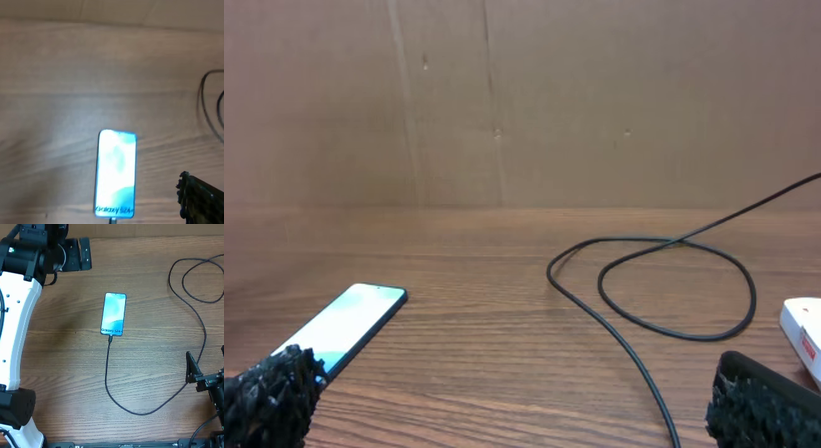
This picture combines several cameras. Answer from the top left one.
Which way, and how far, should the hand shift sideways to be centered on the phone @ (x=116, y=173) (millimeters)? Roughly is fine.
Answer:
59 right
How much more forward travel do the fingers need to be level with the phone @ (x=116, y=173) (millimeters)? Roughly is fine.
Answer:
225
